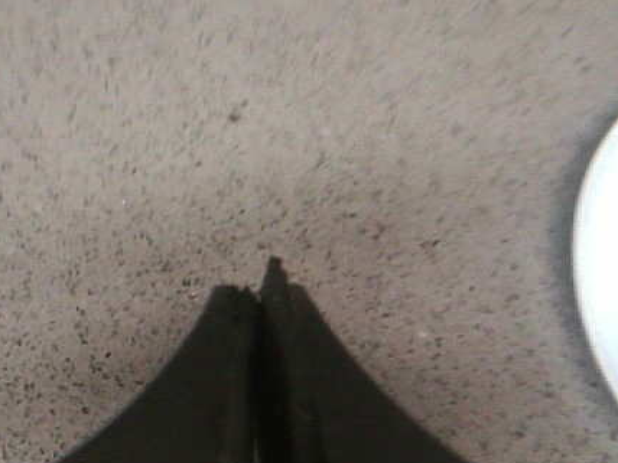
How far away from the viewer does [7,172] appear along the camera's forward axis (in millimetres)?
268

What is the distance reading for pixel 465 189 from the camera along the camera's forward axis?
28.0cm

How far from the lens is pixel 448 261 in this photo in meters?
0.272

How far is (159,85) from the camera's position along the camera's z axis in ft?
0.922

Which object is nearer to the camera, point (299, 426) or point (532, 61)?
point (299, 426)

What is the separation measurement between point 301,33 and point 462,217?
100mm

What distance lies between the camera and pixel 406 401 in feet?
0.848

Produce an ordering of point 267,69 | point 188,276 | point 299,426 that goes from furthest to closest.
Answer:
point 267,69
point 188,276
point 299,426

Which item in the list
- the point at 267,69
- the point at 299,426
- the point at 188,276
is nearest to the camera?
the point at 299,426

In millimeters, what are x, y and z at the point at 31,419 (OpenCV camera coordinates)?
(-97, 65, 248)

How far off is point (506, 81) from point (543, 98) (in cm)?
1.6

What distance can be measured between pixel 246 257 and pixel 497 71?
129 millimetres

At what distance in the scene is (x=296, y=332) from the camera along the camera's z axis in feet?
0.337

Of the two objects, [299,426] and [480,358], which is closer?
[299,426]

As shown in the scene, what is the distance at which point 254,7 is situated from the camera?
0.961ft

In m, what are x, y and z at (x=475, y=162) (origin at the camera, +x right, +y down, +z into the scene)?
(0.065, -0.027, 0.283)

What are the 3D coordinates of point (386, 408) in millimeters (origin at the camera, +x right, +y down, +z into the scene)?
(9, 20, 84)

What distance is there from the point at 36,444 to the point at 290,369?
0.188 meters

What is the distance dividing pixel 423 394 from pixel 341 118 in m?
0.108

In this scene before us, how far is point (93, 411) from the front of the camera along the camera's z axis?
250 mm

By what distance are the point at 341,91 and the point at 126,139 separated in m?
0.089

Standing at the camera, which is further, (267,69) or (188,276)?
(267,69)

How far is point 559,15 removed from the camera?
0.992 ft
